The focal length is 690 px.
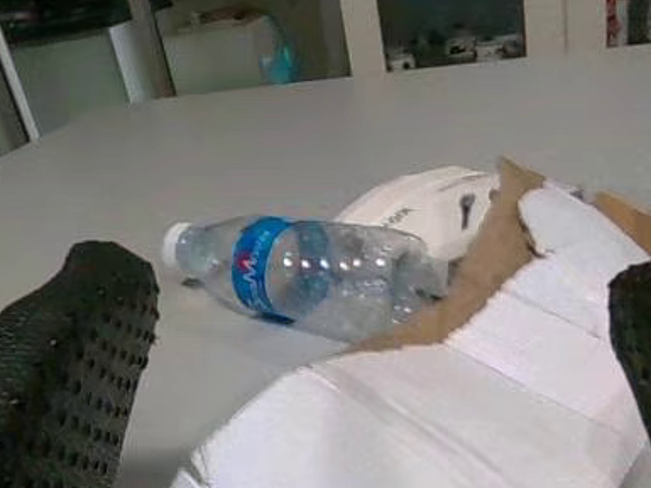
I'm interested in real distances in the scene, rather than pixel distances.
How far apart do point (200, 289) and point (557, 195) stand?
7.65 inches

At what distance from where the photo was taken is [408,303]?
0.302 meters

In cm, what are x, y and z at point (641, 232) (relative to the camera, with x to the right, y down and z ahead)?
(14.2, -0.5, 30.6)

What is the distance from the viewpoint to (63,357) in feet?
0.239

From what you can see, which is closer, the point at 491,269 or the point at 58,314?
the point at 58,314

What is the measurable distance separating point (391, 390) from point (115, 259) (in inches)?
6.27

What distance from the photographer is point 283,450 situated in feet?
0.714

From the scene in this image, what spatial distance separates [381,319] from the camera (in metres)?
0.298

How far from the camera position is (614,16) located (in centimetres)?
105.2

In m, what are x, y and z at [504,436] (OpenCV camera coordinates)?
(0.059, 0.064, 0.228)

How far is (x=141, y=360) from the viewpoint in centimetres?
9.8

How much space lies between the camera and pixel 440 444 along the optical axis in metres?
0.224

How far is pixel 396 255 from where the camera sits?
312 mm

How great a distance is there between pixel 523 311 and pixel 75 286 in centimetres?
20.7

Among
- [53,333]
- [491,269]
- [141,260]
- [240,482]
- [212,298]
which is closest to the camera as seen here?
[53,333]

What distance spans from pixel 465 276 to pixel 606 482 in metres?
0.095

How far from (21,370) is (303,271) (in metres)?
0.249

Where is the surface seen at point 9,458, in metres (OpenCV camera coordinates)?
(-0.029, 0.019, 0.063)

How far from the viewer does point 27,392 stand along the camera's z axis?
0.067 meters

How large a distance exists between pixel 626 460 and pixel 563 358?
4.4cm

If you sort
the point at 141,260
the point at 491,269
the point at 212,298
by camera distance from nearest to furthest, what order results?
the point at 141,260 < the point at 491,269 < the point at 212,298

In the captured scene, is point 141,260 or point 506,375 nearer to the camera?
point 141,260
